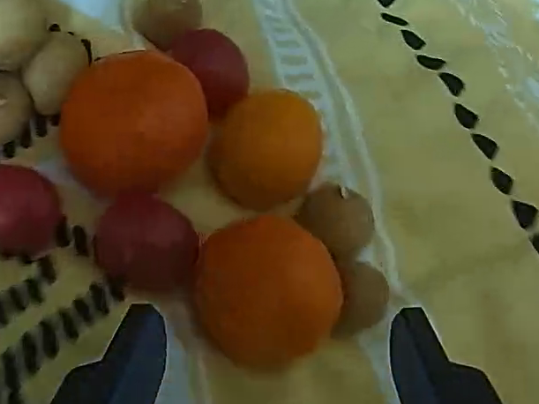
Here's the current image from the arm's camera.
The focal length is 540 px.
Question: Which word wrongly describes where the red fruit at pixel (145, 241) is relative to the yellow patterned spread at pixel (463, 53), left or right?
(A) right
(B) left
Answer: (A) right

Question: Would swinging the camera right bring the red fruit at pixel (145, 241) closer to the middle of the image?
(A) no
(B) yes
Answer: (A) no

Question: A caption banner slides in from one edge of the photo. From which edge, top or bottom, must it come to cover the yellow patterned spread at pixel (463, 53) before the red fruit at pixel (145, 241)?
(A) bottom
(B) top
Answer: (B) top

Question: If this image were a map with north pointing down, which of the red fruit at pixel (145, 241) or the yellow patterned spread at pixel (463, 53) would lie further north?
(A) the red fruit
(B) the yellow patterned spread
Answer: (A) the red fruit

